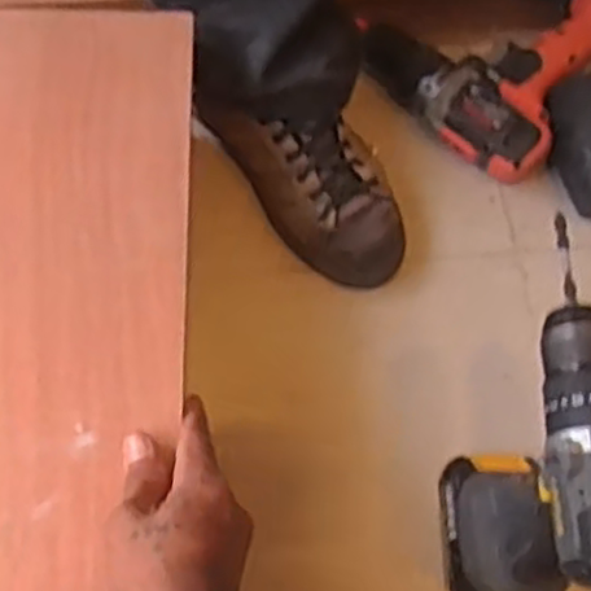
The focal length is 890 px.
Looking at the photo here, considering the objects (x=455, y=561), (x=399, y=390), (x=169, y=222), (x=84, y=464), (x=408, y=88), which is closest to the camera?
(x=84, y=464)

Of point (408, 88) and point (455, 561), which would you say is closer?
point (455, 561)

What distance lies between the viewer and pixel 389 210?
740 mm

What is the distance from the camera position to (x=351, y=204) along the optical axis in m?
0.735

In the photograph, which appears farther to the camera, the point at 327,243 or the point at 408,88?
the point at 408,88

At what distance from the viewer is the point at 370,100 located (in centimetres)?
82.3

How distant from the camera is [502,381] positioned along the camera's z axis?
73.9 centimetres

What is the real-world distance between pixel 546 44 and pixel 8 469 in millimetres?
575

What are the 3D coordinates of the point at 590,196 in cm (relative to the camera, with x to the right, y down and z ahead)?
(23.6, -7.9, 77.0)

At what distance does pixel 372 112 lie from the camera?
0.821m

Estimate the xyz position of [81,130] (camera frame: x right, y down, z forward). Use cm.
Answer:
(-14.9, -11.5, 61.3)

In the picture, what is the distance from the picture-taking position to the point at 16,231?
57.7 cm

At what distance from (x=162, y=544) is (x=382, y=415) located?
30.5 centimetres

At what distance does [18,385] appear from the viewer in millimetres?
539

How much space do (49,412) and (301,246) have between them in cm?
27.2

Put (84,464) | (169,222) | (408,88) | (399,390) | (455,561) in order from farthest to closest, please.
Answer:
(408,88)
(399,390)
(455,561)
(169,222)
(84,464)

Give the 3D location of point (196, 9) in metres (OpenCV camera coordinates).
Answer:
(-0.076, -0.214, 0.679)

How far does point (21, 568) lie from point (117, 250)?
0.686 feet

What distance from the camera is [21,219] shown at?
0.580 m

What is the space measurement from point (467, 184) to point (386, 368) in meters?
0.193

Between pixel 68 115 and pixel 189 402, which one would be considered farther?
pixel 68 115

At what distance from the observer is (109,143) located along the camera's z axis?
0.611m

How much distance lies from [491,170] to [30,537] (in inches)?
19.57
